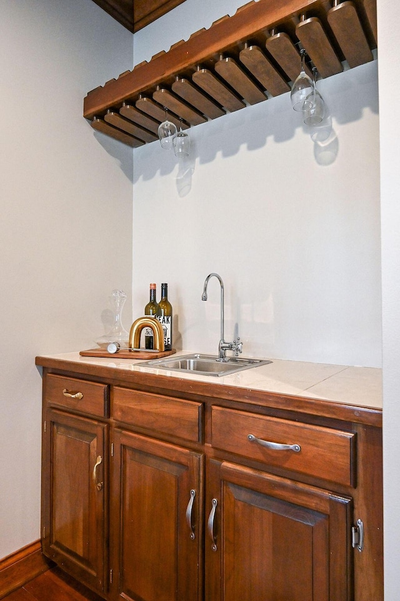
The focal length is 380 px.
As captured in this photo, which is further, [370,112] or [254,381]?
[370,112]

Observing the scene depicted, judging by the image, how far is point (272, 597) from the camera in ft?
3.29

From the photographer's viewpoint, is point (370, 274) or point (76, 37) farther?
point (76, 37)

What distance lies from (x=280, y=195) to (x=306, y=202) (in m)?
0.13

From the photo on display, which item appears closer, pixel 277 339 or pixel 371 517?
pixel 371 517

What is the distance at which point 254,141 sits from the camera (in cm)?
173

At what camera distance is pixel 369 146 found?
1424 millimetres

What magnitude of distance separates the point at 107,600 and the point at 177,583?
0.42 meters

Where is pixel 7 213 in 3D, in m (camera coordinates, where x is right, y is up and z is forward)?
(-0.82, 0.37, 1.61)

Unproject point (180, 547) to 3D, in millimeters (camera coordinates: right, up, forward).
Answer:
(-61, -770, 1180)

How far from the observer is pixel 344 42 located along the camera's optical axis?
1316 millimetres

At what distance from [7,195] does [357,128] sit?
4.77ft

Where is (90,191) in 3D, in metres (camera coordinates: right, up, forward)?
(-0.57, 0.57, 1.99)

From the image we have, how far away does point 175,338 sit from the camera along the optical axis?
2.02 metres

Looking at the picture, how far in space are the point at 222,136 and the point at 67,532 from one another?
1.90m

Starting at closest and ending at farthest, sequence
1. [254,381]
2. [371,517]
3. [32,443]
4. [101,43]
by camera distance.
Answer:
1. [371,517]
2. [254,381]
3. [32,443]
4. [101,43]

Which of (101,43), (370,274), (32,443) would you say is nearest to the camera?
(370,274)

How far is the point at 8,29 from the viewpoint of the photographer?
1635mm

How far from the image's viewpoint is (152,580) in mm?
1252

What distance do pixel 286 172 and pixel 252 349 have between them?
0.79m

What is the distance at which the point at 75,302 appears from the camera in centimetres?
190

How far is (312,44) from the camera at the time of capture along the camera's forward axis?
4.33 feet

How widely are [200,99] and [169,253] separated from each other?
2.48 ft
